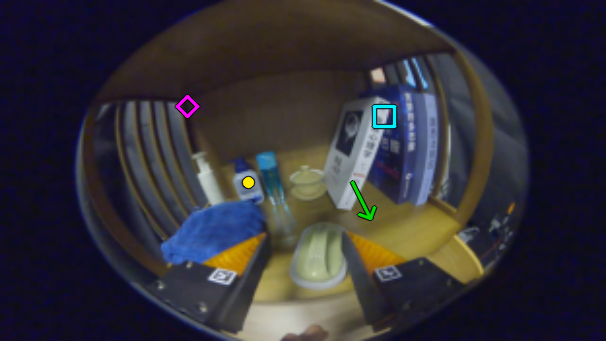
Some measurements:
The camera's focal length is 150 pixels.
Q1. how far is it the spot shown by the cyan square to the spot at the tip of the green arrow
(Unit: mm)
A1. 217 mm

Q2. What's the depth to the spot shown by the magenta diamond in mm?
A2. 291 mm

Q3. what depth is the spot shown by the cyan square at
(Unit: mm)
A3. 231 mm

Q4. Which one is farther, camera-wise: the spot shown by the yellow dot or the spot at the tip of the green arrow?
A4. The spot shown by the yellow dot

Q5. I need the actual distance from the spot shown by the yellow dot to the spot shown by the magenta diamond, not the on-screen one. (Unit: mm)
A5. 319 mm

